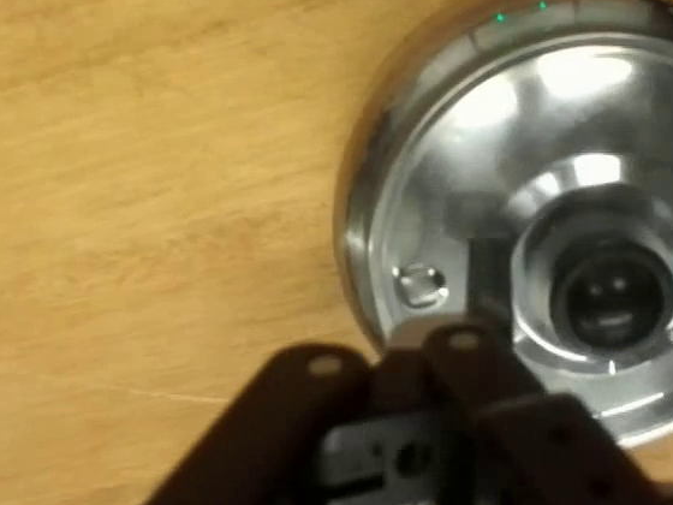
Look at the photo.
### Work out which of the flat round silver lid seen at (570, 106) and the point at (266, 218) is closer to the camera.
The flat round silver lid seen at (570, 106).

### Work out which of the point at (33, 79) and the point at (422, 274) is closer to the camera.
The point at (422, 274).

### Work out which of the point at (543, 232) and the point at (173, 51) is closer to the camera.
The point at (543, 232).

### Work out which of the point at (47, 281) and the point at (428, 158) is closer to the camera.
The point at (428, 158).

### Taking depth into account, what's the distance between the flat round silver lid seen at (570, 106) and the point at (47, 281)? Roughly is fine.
17 cm.

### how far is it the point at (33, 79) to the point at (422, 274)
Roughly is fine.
13 cm.

